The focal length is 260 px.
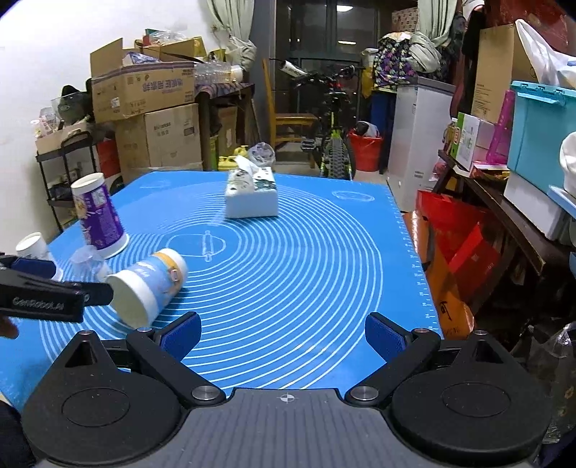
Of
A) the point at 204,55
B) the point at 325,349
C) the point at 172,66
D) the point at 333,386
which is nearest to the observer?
the point at 333,386

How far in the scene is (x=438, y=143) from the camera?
1195 mm

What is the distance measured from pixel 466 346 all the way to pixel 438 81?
1.511 meters

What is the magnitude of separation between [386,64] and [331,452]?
7.464 ft

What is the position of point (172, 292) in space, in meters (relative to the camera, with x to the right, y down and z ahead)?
(-0.123, 0.043, 0.276)

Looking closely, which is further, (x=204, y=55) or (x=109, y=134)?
(x=204, y=55)

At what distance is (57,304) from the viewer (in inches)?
4.72

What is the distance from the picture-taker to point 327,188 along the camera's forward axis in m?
0.589

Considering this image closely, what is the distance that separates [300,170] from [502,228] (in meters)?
1.626

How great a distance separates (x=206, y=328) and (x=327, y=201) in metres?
0.361

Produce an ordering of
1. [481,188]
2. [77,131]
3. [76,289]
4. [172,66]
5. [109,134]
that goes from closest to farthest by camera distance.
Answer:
[76,289], [481,188], [77,131], [172,66], [109,134]

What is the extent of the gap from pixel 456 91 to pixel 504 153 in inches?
20.77

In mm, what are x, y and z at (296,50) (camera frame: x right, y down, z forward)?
(124, -2358, 2483)

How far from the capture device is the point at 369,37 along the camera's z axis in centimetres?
223.3

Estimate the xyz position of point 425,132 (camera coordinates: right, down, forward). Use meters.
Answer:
(0.752, -0.650, 1.199)

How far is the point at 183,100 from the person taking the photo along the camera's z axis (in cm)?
110.3

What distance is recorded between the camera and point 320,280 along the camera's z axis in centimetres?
33.3

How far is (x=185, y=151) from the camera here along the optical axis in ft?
4.058

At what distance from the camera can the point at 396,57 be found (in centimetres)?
150.9

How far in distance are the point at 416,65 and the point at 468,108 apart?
771mm

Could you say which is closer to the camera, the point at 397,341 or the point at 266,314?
the point at 397,341

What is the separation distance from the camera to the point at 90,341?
6.9 cm
